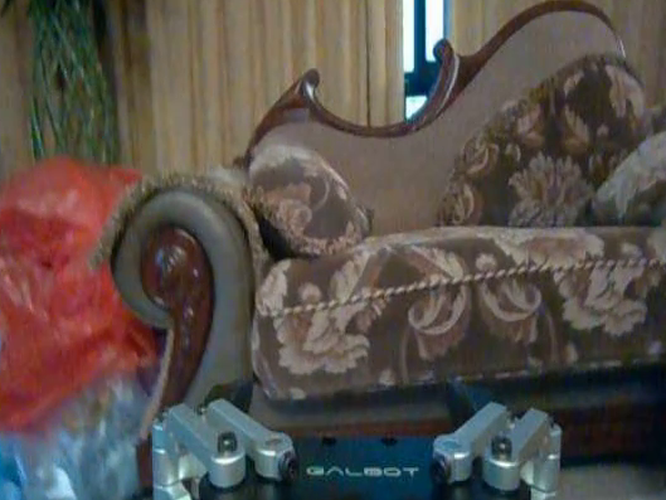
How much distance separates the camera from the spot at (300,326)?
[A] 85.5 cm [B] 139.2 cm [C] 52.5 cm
[A]
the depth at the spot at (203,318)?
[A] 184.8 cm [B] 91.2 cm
[B]
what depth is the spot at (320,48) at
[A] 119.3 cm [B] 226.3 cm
[B]
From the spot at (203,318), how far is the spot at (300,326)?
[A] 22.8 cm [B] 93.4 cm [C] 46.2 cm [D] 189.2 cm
[A]
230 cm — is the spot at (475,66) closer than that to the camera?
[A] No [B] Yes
[B]
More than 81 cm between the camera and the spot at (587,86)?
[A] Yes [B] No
[A]
